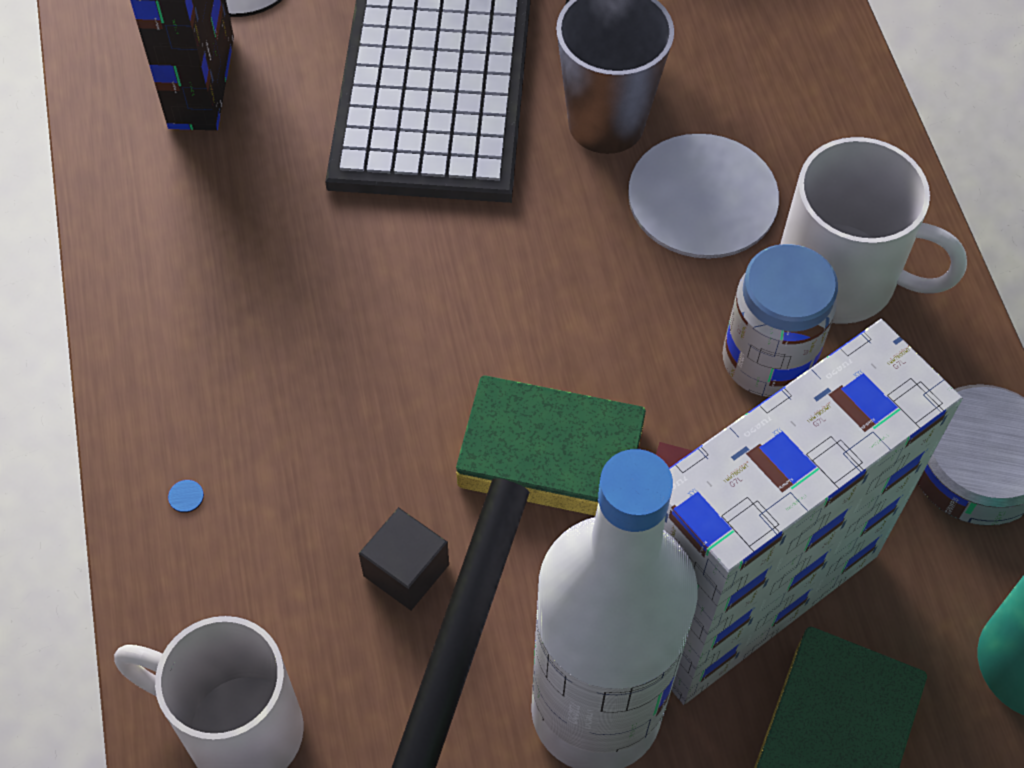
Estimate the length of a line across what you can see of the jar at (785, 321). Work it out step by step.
Real span: about 5.9 cm
Edge pixels: (734, 305), (826, 335)
Span in the image = sqrt((826 - 734)^2 + (335 - 305)^2) = 97 px
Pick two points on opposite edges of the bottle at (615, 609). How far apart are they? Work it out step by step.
Real span: about 7.3 cm
Edge pixels: (538, 604), (693, 614)
Span in the image = sqrt((693 - 538)^2 + (614 - 604)^2) = 155 px
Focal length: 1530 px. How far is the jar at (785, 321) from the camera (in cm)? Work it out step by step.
Distance from the camera = focal length * real span / span in the image = 1530 * 5.9 / 97 = 93.1 cm
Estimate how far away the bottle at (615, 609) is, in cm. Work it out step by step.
Distance from the camera = focal length * real span / span in the image = 1530 * 7.3 / 155 = 72.1 cm
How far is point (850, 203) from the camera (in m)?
1.04
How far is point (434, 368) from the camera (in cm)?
100.6
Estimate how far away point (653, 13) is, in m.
1.04
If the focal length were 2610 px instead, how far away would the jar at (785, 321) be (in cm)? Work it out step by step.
Distance from the camera = focal length * real span / span in the image = 2610 * 5.9 / 97 = 158.8 cm
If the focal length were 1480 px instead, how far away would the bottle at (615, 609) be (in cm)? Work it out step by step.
Distance from the camera = focal length * real span / span in the image = 1480 * 7.3 / 155 = 69.7 cm
